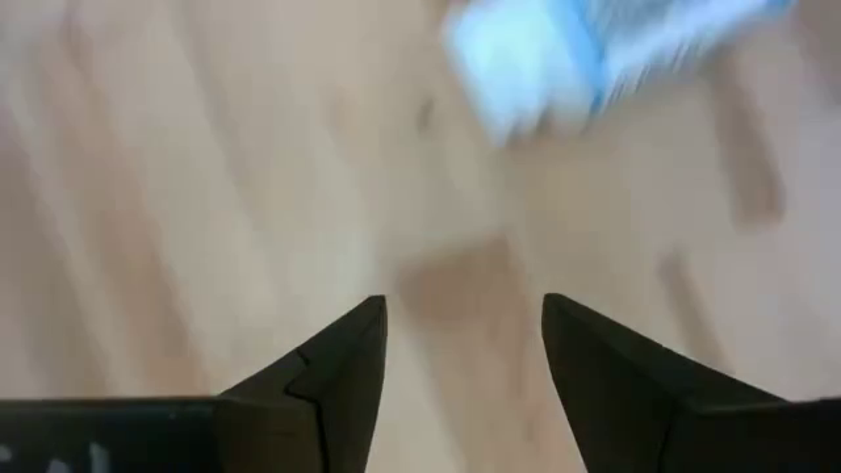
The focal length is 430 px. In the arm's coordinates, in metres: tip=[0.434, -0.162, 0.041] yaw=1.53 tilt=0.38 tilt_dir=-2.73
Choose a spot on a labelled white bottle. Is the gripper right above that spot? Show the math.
Labelled white bottle: pixel (553, 57)
Spot straight below the gripper: (474, 293)
Error right in the image ≈ 0.028 m
Error up in the image ≈ 0.081 m
Image right, in the arm's axes = (cos(yaw), sin(yaw)) = (cos(1.53), sin(1.53)) = (0.041, 0.999)
Image up, in the arm's axes = (-sin(yaw), cos(yaw)) = (-0.999, 0.041)
Move = error right · image right + error up · image up = 0.028 · (0.041, 0.999) + 0.081 · (-0.999, 0.041) = (-0.080, 0.031) m
Goal = tip + move = (0.434, -0.162) + (-0.080, 0.031) = (0.354, -0.131) m
Distance to move = √((-0.080)² + 0.031²) = 0.086 m
Lined up (within 0.02 m)? 0.086 ≥ 0.02, so no
